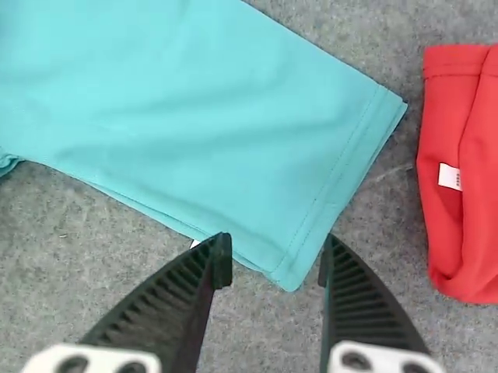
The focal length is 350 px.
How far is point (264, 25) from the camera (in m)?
0.222
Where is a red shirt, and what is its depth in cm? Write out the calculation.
Position in the image: (458, 172)
Edge pixels: (457, 45), (457, 298)
Span in the image = 298 − 45 = 253 px
Real span ≈ 15.2 cm
Distance from the camera = focal length × real span ÷ span in the image = 350 × 15.2 ÷ 253 = 21.0 cm
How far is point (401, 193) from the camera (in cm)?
23.9
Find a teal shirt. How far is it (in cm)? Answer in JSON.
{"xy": [292, 276], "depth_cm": 22.9}
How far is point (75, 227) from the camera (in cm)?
21.7
